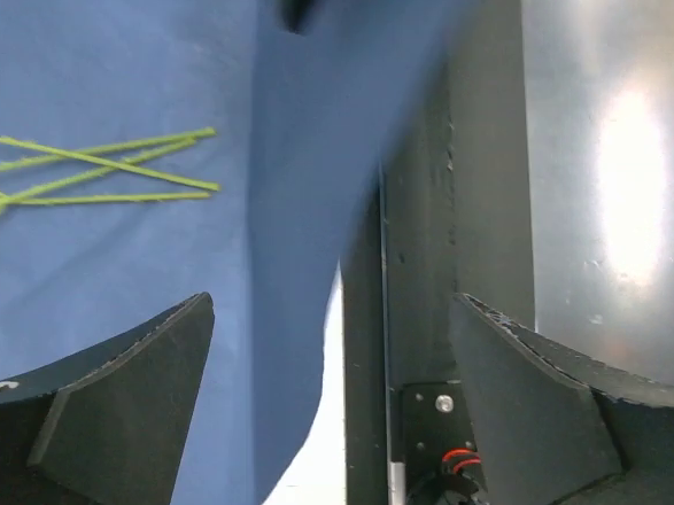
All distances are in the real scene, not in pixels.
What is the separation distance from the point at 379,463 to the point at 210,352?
17.1 cm

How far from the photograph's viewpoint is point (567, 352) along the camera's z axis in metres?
0.093

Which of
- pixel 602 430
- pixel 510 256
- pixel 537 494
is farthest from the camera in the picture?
pixel 510 256

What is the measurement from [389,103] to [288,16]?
202 millimetres

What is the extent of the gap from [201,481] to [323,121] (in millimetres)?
326

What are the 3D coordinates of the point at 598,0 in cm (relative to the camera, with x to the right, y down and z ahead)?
(23.7, -22.9, 41.0)

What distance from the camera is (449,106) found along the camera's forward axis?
400 millimetres

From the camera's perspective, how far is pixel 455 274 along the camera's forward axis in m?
0.384

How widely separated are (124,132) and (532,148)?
36.3 centimetres

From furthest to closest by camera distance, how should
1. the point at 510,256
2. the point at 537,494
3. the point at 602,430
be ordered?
1. the point at 510,256
2. the point at 537,494
3. the point at 602,430

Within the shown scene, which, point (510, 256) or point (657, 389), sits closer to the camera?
point (657, 389)

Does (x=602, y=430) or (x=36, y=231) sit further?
(x=36, y=231)

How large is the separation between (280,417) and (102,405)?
317 millimetres

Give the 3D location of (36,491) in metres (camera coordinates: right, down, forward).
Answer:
(-0.044, 0.035, 0.065)

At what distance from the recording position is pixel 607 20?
0.408 meters

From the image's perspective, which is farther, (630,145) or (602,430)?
(630,145)

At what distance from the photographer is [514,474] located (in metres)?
0.098

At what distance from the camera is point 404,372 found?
37.7cm

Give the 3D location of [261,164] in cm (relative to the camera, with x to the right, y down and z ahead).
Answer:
(-6.8, -7.6, 40.1)

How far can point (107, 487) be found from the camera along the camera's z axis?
0.083 meters

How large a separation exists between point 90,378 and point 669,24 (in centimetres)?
52.3

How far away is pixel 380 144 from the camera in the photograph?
15.71 inches

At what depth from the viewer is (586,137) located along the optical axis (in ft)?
1.300
